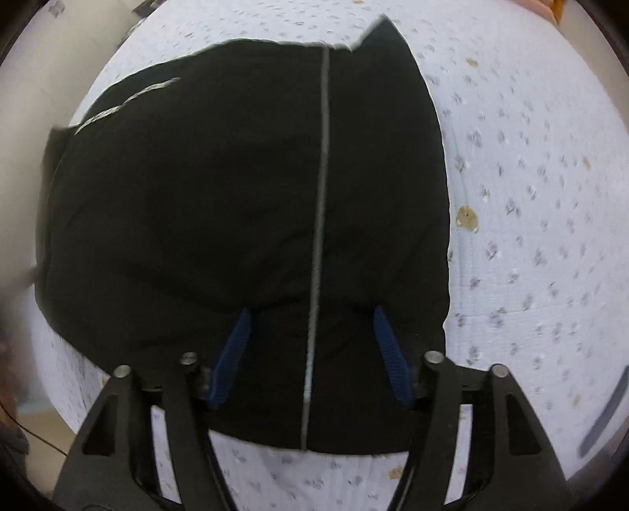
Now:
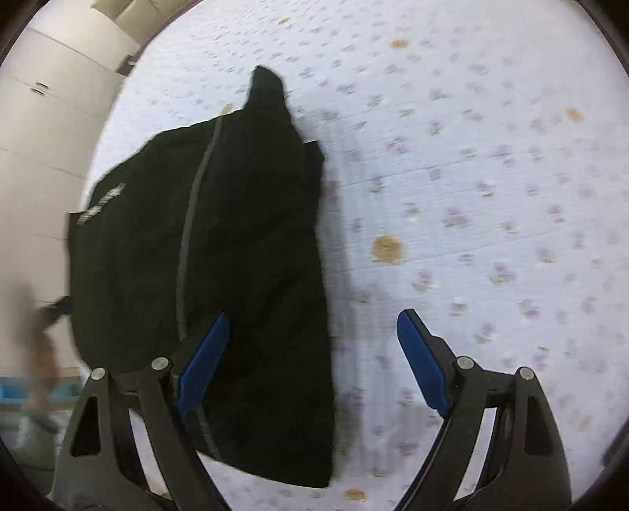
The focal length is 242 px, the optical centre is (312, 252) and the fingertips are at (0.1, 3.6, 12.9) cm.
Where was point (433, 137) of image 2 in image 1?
[499, 143]
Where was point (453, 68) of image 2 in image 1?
[512, 97]
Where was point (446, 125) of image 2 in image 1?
[507, 137]
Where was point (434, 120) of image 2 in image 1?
[499, 131]
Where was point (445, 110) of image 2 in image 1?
[506, 126]
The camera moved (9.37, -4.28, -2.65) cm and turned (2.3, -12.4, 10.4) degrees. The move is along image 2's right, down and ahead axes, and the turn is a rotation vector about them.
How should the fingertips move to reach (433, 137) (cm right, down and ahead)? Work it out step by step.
In image 1: (499, 143)
Lens distortion: too large to triangulate
Estimated depth: about 15.0 cm
Right of the camera: about 9.1 cm
Down from the camera: about -8.6 cm
Offset = (right, down, depth) - fingertips = (9.1, -8.6, 15.0) - (0.1, 3.6, 12.9) = (9.0, -12.2, 2.1) cm
Is that point where the fingertips would close? no
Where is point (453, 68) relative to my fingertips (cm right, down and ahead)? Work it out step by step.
In image 1: (512, 97)
Lens distortion: too large to triangulate
Estimated depth: about 14.5 cm
Right of the camera: about 13.1 cm
Down from the camera: about -17.1 cm
Offset = (right, down, depth) - fingertips = (13.1, -17.1, 14.5) - (0.1, 3.6, 12.9) = (13.0, -20.7, 1.6) cm
Is that point where the fingertips would close? no
